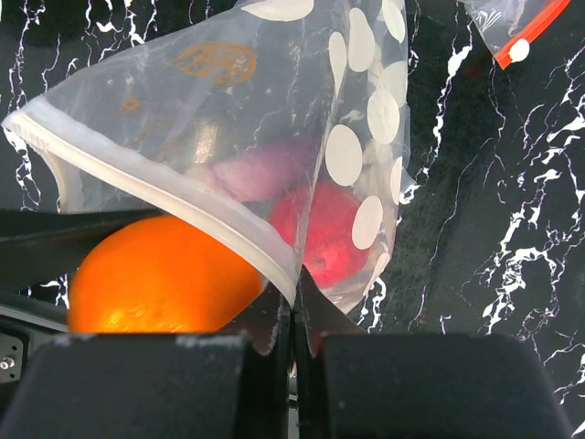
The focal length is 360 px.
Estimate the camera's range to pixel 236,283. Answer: 13.0 cm from the camera.
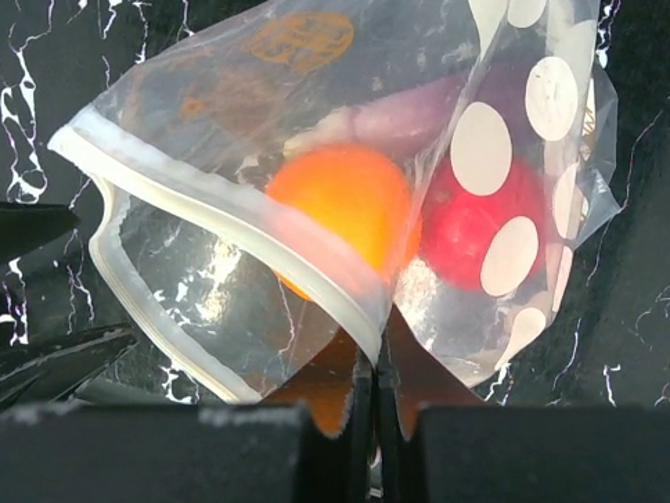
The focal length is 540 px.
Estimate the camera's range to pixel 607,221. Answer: 32.1 cm from the camera.
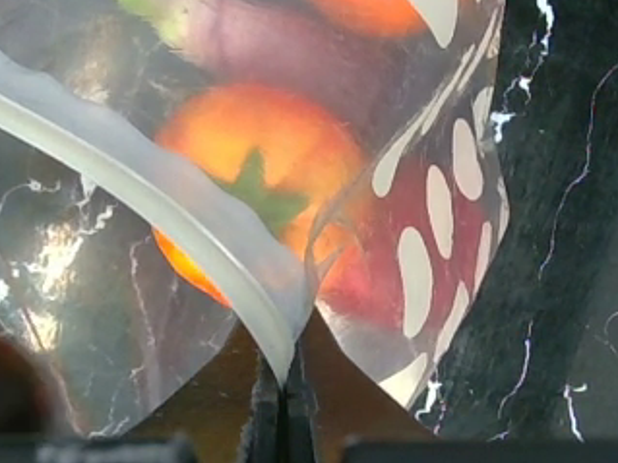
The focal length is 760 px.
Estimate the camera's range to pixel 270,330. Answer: 11.7 cm from the camera.
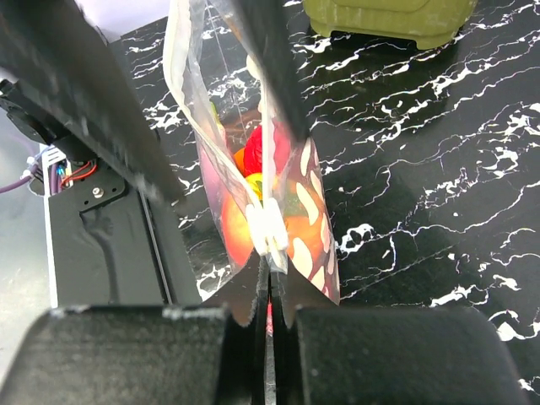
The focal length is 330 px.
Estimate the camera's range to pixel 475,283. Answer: 32.2 cm from the camera.
